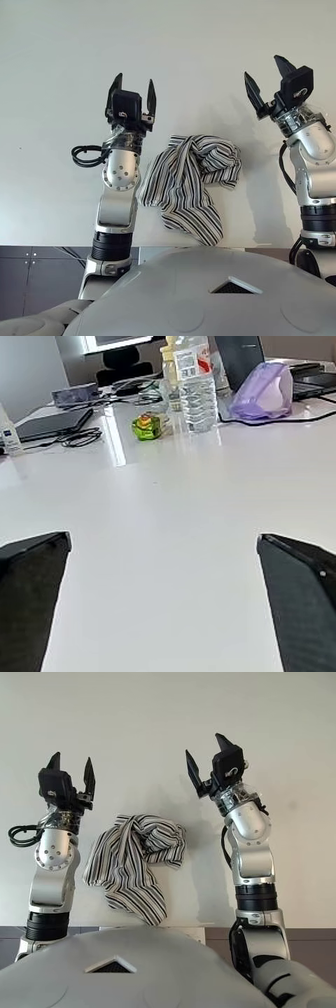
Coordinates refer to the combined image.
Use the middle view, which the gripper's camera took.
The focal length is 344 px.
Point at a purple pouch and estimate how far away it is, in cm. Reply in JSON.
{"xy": [263, 391], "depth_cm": 62.4}
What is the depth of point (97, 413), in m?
1.13
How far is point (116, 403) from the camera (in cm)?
123.8
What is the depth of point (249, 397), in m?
0.66
